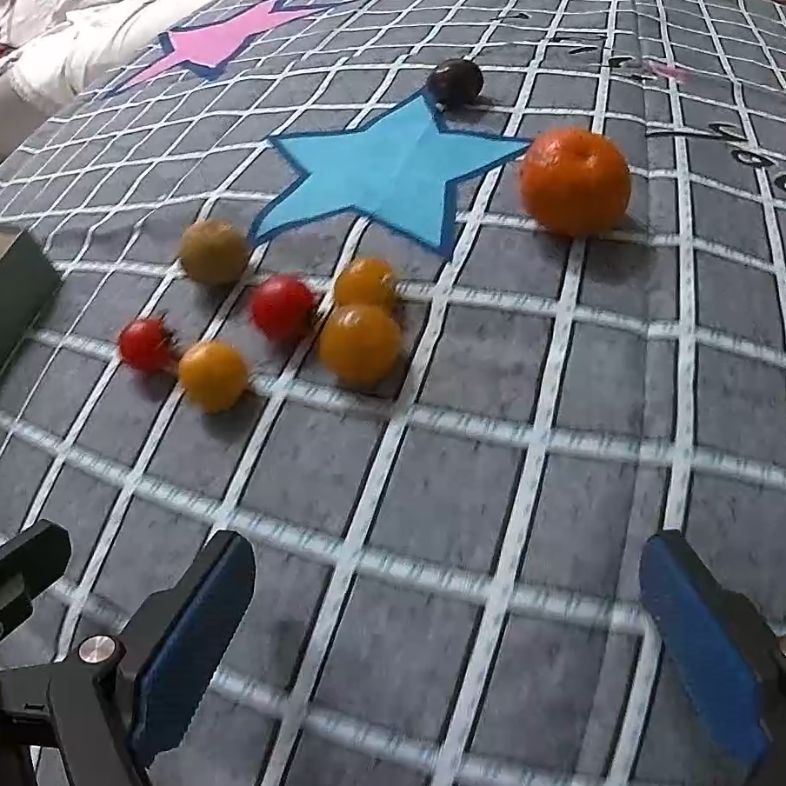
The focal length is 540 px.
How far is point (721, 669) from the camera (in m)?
0.070
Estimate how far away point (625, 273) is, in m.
0.167
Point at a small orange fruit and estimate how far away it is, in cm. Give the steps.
Position in the image: (358, 343)
Edge pixels: (344, 383), (374, 305)
Apparent size = √((374 - 344)² + (383 - 305)²) = 84 px
True size ≈ 2.3 cm
Distance = focal length × true size / apparent size = 540 × 2.3 / 84 = 14.8 cm
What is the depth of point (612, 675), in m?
0.105
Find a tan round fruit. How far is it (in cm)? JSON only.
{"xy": [213, 253], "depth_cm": 17.1}
